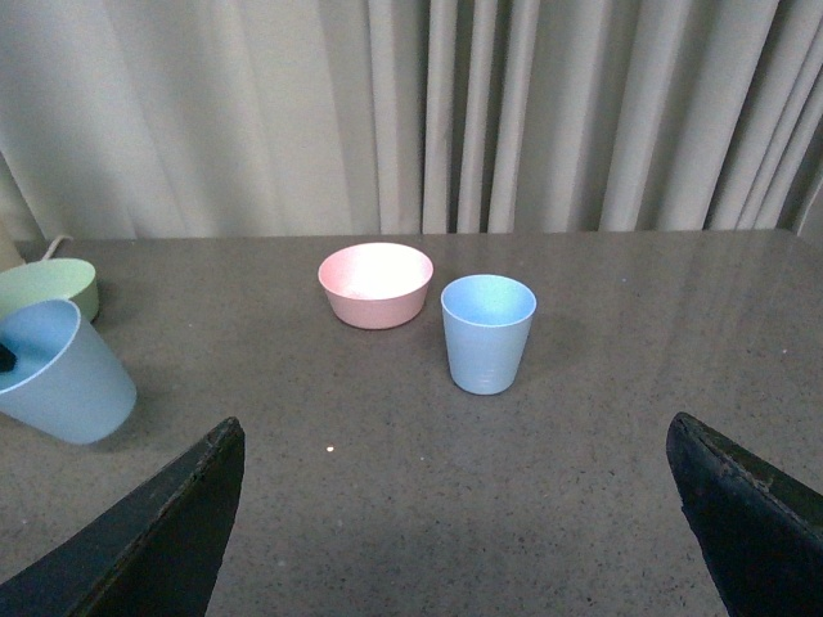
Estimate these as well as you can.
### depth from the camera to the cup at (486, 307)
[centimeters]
45.6 centimeters

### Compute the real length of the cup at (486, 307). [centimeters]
10.4 centimeters

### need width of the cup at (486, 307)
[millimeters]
65 millimeters

